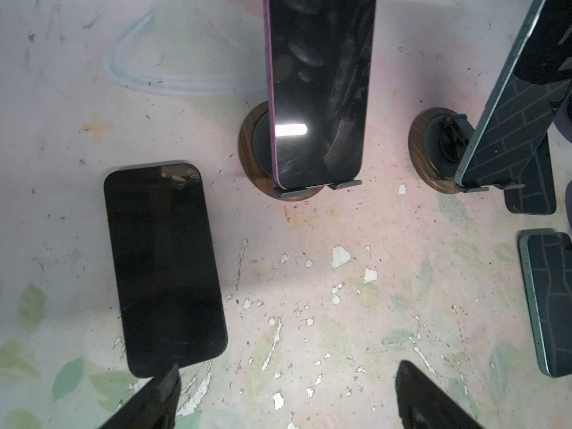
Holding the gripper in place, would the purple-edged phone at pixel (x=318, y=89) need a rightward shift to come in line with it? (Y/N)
N
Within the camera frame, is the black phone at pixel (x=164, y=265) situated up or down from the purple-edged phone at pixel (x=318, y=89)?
down
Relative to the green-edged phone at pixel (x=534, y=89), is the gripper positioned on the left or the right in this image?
left
